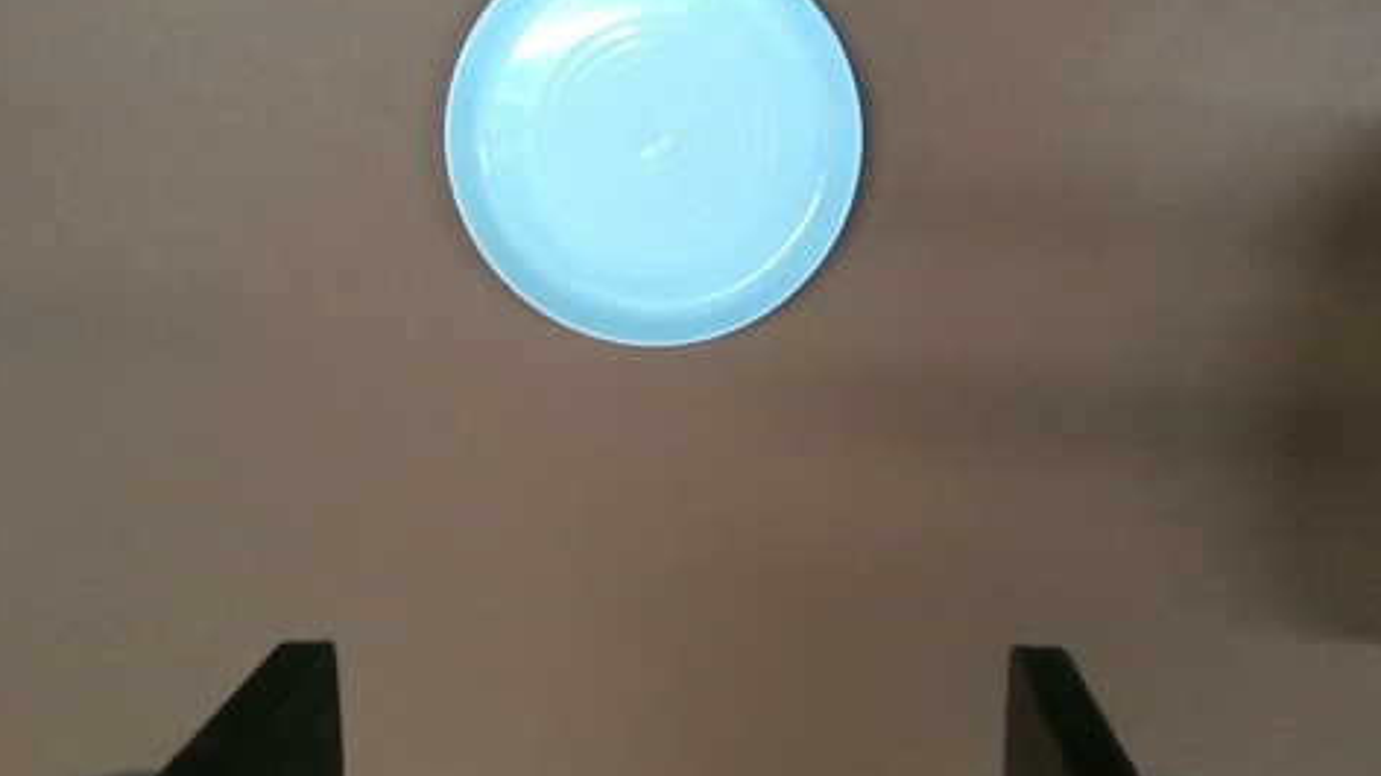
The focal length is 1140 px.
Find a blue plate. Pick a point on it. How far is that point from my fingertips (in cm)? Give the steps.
Where the fingertips would meet: at (672, 711), depth ≈ 16.4 cm
Blue plate: at (653, 177), depth ≈ 52.2 cm
Forward = object depth − fingertip depth = 52.2 − 16.4 = 35.8 cm
Right of the fingertips ≈ -3.1 cm
Down from the fingertips ≈ -11.0 cm
Straight-line distance = √(forward² + right² + down²) = √(35.8² + (-3.1)² + (-11.0)²) = 37.6 cm
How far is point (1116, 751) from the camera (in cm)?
12.4
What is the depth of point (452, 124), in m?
0.506
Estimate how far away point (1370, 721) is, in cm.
56.7
